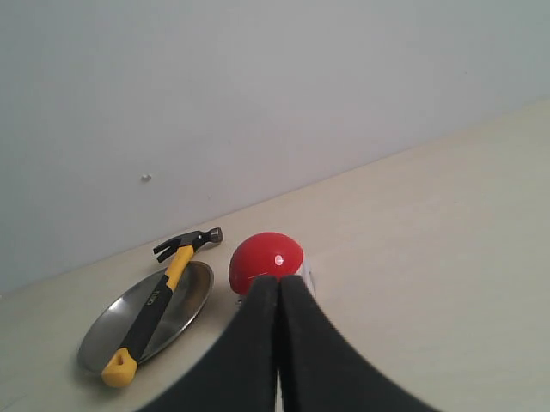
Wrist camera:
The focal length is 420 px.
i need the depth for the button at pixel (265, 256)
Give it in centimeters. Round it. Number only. 46
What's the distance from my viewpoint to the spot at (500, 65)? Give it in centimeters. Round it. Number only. 59
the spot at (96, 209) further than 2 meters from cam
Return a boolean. false
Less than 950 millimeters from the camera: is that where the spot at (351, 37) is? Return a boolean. true
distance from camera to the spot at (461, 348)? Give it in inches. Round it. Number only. 13
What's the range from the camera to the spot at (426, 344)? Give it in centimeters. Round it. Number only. 35
